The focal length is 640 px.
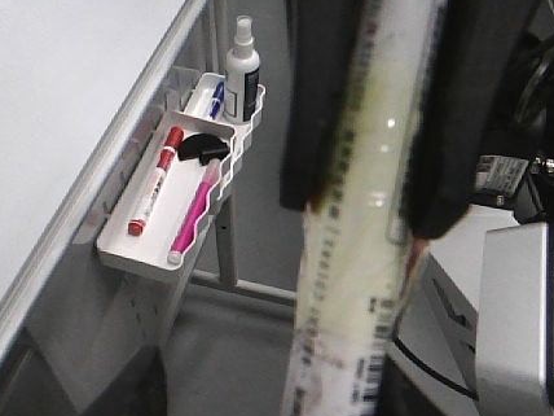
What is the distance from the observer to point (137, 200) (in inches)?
24.61

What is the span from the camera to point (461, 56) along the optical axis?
92 millimetres

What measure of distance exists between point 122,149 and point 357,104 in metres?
0.408

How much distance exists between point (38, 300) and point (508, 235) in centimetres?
28.5

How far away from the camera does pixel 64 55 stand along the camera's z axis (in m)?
0.460

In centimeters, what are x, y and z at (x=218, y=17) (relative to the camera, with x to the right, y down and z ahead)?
(-6.9, -22.4, 75.1)

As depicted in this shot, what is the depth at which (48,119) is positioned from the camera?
0.437 metres

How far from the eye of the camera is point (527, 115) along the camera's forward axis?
0.469 meters

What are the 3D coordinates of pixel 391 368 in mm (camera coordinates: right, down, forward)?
(19, 26, 104)

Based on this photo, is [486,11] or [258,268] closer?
[486,11]

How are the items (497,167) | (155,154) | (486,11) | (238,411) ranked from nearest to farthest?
1. (486,11)
2. (497,167)
3. (155,154)
4. (238,411)

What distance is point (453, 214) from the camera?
3.67 inches

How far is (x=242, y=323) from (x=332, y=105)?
1.219m

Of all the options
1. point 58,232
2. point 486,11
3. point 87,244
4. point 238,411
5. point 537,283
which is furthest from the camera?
point 238,411

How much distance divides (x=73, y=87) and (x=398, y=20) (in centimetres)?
40.8

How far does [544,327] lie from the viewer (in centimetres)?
22.1

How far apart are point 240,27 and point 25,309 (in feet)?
1.369

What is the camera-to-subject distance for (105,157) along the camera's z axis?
46.7cm

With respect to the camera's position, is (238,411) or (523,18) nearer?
(523,18)

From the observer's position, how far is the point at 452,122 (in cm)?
9.1

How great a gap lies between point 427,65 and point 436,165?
15mm

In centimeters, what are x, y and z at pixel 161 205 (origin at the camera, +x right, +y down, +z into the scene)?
(-11.6, -0.3, 63.3)
